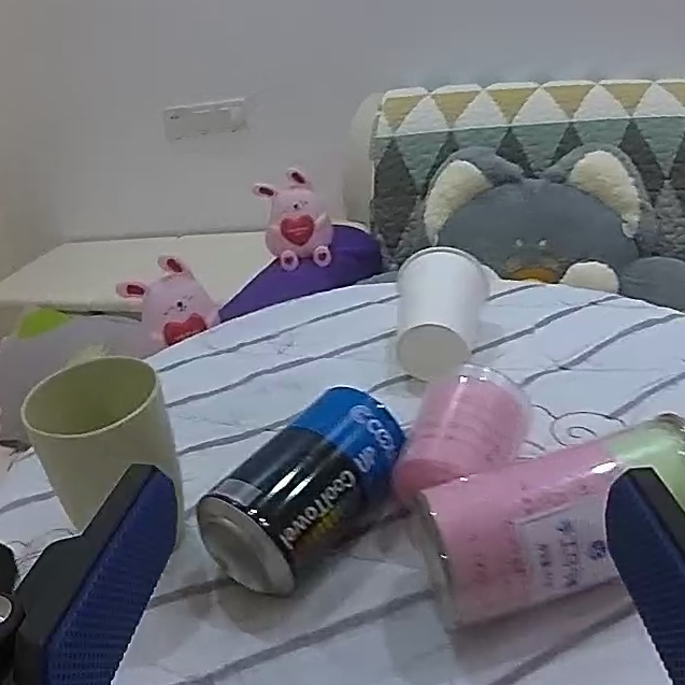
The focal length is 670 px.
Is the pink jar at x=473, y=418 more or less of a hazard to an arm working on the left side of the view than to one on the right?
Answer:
Less.
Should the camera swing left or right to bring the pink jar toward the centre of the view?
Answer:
Right.
